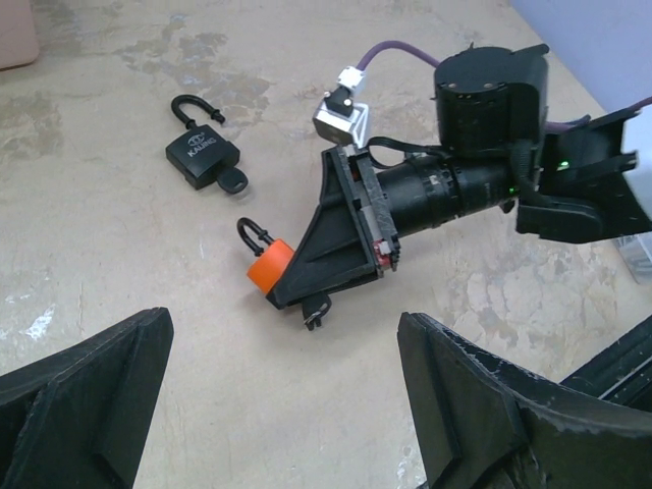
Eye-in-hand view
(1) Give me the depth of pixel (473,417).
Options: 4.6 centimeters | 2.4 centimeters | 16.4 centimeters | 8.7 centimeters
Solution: 8.7 centimeters
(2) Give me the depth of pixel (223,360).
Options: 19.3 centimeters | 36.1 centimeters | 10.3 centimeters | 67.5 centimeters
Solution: 36.1 centimeters
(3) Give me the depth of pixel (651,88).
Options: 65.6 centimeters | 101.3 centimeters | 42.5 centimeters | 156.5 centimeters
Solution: 65.6 centimeters
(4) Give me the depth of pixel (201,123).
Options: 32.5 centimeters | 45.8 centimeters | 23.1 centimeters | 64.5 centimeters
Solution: 45.8 centimeters
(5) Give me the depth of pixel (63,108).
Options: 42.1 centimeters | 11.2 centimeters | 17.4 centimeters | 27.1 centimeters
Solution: 42.1 centimeters
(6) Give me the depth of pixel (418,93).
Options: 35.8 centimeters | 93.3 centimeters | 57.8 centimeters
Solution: 57.8 centimeters
